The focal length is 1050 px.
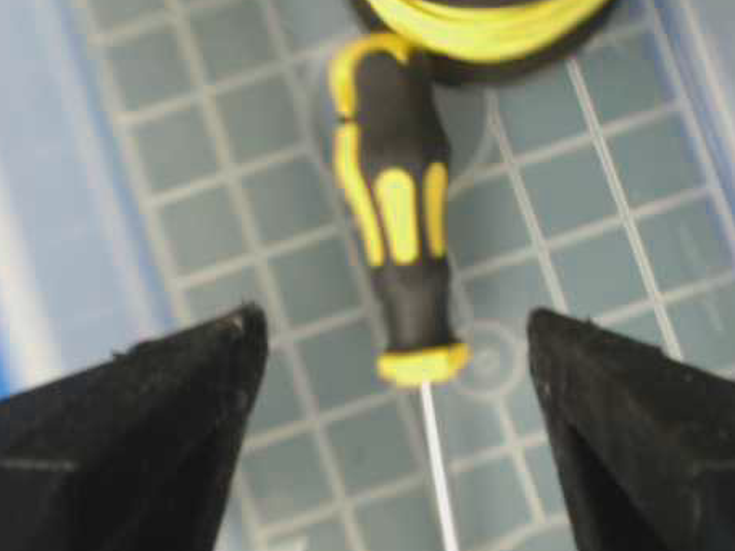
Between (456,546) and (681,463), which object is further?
(456,546)

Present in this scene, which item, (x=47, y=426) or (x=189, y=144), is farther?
(x=189, y=144)

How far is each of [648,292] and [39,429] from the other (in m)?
0.217

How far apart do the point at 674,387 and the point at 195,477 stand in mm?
59

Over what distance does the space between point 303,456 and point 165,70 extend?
0.395 feet

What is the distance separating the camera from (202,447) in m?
0.131

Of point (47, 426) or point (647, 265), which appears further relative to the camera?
point (647, 265)

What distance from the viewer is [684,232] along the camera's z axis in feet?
0.933

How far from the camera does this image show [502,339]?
0.963 feet

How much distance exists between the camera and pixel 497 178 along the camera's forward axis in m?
0.293

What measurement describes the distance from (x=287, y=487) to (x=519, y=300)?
0.289 feet

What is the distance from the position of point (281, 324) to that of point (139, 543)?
185 millimetres

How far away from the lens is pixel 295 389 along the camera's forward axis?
0.308m

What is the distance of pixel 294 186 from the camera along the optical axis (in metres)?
0.305

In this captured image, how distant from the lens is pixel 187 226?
31.0cm

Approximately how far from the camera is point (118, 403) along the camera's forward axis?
4.23 inches

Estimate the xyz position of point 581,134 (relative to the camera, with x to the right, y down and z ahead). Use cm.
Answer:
(5.9, -3.9, 28.9)

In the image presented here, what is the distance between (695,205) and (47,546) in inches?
9.26

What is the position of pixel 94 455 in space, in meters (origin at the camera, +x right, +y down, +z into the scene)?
(-0.024, 0.016, 0.093)

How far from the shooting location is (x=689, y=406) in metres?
0.103

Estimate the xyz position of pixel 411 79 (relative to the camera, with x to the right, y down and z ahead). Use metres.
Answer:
(0.012, -0.051, 0.272)
